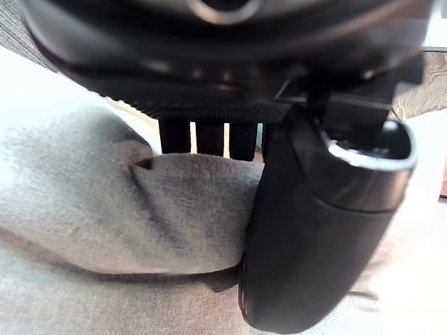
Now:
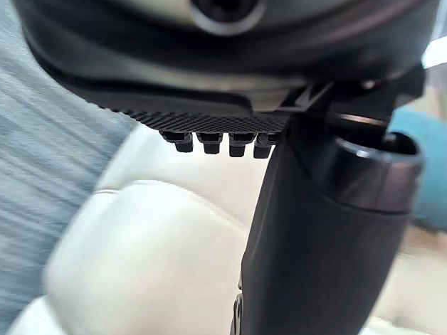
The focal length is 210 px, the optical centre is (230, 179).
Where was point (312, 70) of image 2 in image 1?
on the gripper
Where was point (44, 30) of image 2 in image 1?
on the gripper
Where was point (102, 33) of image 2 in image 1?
on the gripper
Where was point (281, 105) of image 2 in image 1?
on the gripper
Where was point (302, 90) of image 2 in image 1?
on the gripper
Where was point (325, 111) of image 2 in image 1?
on the gripper
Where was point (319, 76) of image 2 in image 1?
on the gripper
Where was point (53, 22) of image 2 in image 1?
on the gripper
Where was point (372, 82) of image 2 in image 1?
on the gripper
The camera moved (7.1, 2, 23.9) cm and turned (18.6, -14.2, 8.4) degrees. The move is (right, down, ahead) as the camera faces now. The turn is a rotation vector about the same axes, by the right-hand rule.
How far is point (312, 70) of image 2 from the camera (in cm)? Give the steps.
In image 1: it moves with the camera, so can't triangulate
Depth: about 4.3 cm
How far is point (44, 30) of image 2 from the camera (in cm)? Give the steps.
In image 1: it moves with the camera, so can't triangulate
Depth: about 4.0 cm
